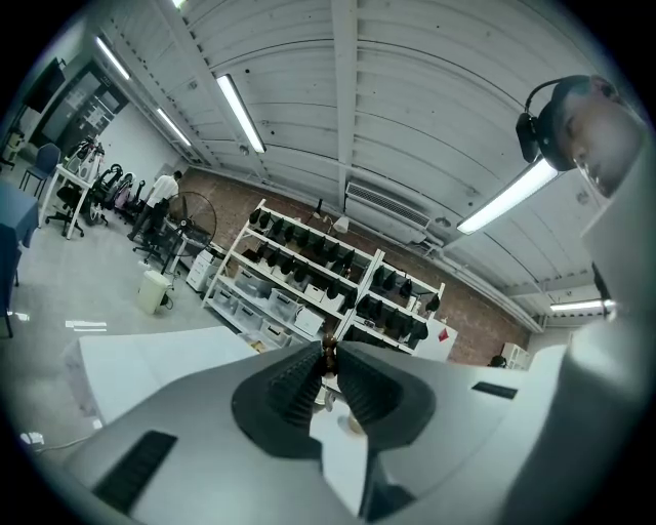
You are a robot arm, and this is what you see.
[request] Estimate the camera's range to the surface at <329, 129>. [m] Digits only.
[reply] 1.63
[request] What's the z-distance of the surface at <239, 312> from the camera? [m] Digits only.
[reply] 2.11
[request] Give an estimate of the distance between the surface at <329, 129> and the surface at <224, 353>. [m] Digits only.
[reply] 2.44
